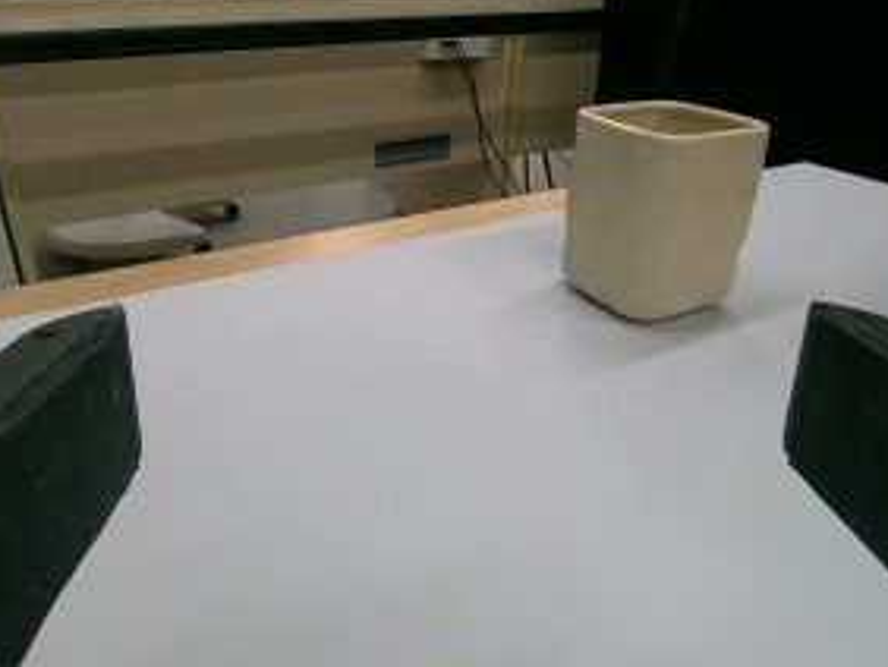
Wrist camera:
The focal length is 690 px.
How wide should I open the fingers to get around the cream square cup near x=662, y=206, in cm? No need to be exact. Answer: roughly 10 cm
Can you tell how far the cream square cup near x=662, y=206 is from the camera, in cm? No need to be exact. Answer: Estimated at 35 cm.
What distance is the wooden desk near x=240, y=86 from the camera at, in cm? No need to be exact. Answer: Estimated at 143 cm.
